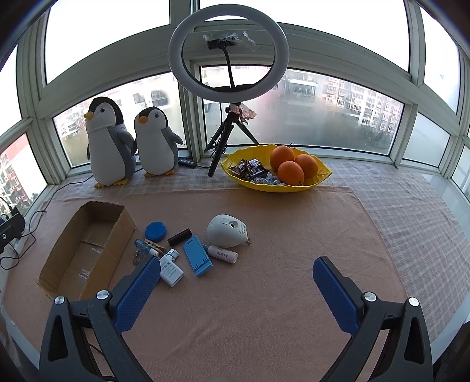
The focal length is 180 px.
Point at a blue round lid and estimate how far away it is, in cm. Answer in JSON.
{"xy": [156, 231], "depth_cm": 36.0}
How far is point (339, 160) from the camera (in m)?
0.606
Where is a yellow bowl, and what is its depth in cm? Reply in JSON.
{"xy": [320, 179], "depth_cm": 45.6}
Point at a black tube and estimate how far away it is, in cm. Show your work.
Pixel: (179, 236)
Endpoints: (168, 243), (191, 231)
Size in pixels = √((191 - 168)² + (243 - 231)²) = 26 px
True size ≈ 5.2 cm
Distance = focal length · true size / size in pixels = 180 · 5.2 / 26 = 36.0 cm
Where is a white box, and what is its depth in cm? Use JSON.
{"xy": [171, 272], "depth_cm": 28.0}
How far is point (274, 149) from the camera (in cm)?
51.3
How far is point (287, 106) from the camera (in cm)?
52.2
